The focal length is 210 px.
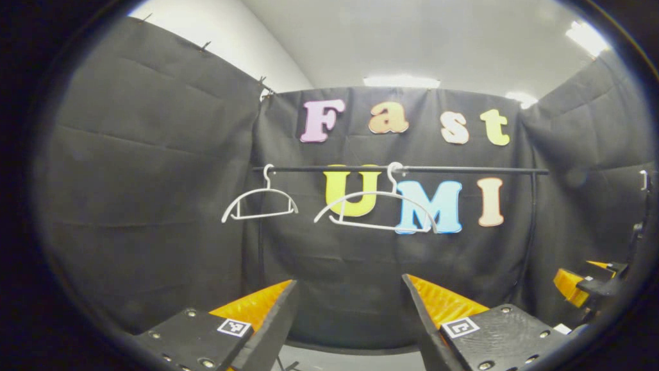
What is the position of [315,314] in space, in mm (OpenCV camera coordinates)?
(-104, 872, 991)

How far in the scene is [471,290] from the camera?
0.815 m

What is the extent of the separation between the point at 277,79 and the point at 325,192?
168.5 centimetres

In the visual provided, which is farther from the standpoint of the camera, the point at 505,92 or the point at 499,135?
the point at 505,92

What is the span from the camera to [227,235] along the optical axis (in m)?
1.038

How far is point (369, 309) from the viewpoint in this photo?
93.1 cm

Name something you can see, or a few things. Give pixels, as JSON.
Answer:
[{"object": "rail", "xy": [452, 170]}]

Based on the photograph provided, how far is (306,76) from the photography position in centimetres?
264.2

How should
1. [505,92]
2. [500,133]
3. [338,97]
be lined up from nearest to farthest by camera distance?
1. [500,133]
2. [338,97]
3. [505,92]

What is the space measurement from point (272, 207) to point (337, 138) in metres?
0.585

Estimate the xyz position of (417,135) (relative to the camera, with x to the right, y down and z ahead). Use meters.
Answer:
(0.453, -0.299, 0.968)

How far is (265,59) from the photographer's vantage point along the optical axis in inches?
67.28

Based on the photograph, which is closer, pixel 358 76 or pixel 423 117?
pixel 423 117

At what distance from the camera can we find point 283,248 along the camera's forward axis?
1082 millimetres

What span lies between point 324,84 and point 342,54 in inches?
30.54

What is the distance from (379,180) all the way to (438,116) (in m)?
0.521

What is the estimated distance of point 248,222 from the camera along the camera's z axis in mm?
1140

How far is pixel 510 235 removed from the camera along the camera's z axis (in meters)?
0.786
